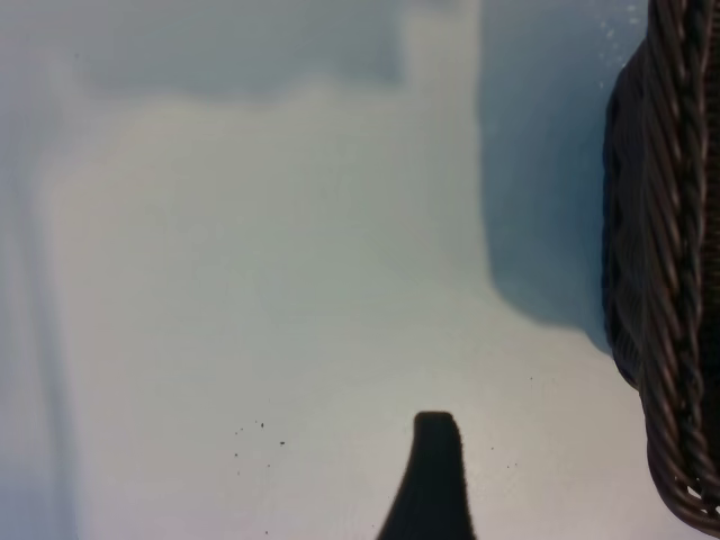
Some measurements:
<question>Where along the depth axis is the spot at [257, 389], counting from the camera?</question>
<answer>29.0 cm</answer>
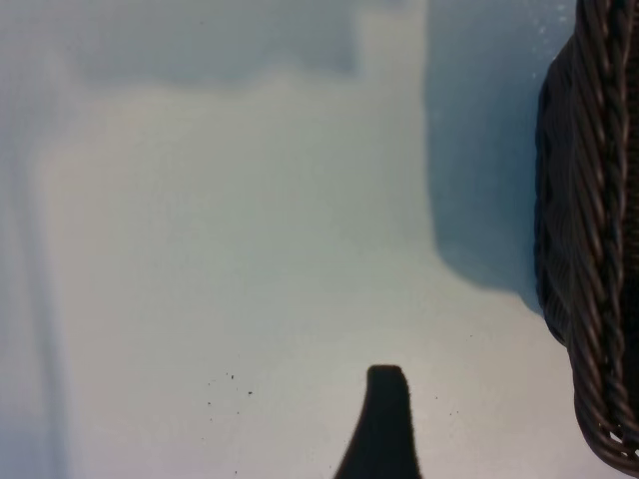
<question>Where along the depth axis is the spot at [288, 210], counting from the camera?</question>
<answer>27.9 cm</answer>
